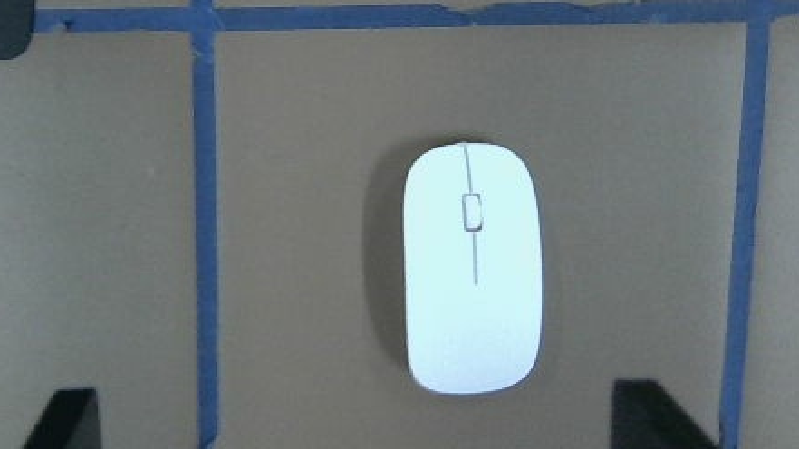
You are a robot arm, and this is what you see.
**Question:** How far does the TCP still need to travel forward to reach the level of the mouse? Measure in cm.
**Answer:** 19.2 centimeters in the pointing direction.

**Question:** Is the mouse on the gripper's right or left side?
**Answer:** right

